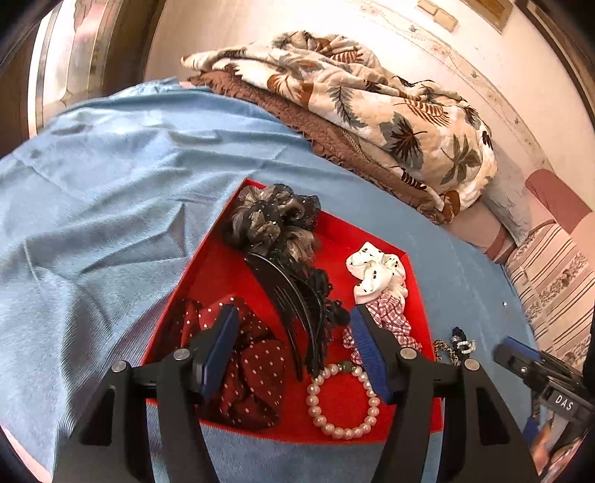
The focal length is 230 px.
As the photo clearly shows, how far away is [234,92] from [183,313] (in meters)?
0.595

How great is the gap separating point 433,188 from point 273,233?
1.776ft

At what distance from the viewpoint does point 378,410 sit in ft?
0.477

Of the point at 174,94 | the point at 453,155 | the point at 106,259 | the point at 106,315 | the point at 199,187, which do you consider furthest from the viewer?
the point at 453,155

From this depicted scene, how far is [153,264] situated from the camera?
16.4 cm

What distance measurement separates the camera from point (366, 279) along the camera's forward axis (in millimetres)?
225

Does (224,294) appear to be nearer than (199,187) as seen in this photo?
Yes

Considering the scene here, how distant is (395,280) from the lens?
0.243 m

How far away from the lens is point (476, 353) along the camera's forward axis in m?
0.265

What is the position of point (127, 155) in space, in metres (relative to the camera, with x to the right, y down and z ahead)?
(-0.237, -0.132, 0.237)

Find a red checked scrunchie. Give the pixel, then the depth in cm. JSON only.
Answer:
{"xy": [391, 316], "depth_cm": 19.3}

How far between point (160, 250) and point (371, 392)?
0.219 m

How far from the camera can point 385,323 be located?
190mm

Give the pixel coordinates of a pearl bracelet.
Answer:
[340,401]

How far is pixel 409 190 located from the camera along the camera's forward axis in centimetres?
52.9

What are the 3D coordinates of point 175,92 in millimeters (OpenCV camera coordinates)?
(-274, -358, 377)

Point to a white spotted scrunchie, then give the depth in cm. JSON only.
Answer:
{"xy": [376, 271], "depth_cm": 21.9}

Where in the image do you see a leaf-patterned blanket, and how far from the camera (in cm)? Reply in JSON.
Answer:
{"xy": [391, 112], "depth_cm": 42.7}

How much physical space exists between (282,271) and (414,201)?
1.740ft

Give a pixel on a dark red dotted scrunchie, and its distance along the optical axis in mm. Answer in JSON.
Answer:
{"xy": [253, 368], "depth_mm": 120}

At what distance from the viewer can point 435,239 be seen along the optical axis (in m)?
0.472

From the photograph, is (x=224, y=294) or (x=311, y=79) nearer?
(x=224, y=294)

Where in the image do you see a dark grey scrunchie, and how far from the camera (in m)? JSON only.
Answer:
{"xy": [273, 221], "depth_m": 0.200}
